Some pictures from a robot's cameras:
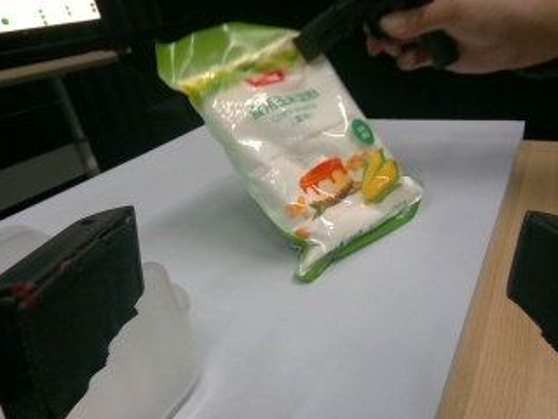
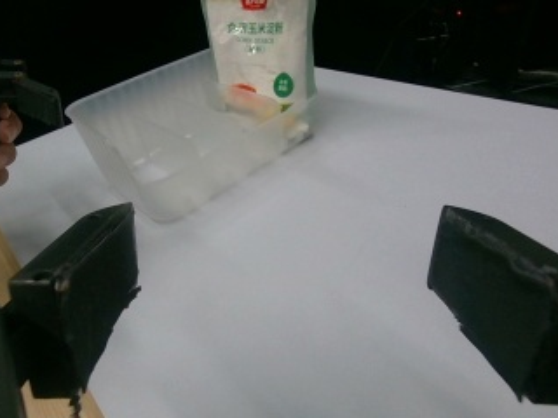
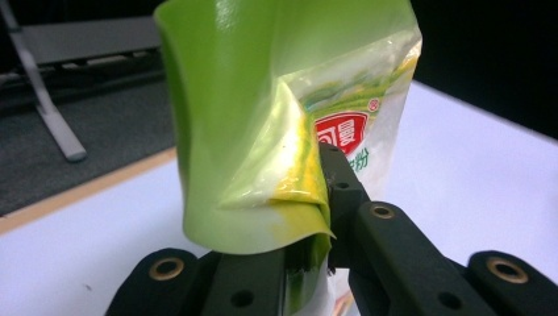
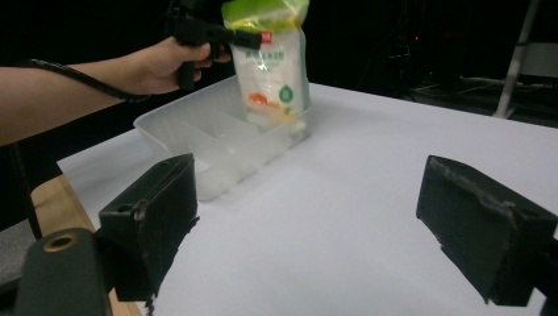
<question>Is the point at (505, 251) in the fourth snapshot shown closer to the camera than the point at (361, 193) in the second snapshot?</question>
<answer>Yes</answer>
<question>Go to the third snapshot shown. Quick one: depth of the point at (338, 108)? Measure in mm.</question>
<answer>93 mm</answer>
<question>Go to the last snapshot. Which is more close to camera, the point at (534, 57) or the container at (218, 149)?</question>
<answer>The container at (218, 149)</answer>
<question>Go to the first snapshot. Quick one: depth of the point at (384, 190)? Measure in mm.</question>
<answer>312 mm</answer>
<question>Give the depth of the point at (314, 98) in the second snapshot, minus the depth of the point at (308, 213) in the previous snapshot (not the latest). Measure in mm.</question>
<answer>335 mm</answer>
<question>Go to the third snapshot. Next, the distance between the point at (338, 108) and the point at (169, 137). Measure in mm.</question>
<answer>1359 mm</answer>
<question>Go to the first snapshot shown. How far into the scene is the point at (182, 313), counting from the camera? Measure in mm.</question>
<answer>180 mm</answer>
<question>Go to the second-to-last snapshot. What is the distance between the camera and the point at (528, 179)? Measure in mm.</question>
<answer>351 mm</answer>
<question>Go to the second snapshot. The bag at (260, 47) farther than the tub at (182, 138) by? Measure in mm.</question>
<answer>67 mm</answer>
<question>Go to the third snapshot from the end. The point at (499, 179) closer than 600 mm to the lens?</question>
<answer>Yes</answer>
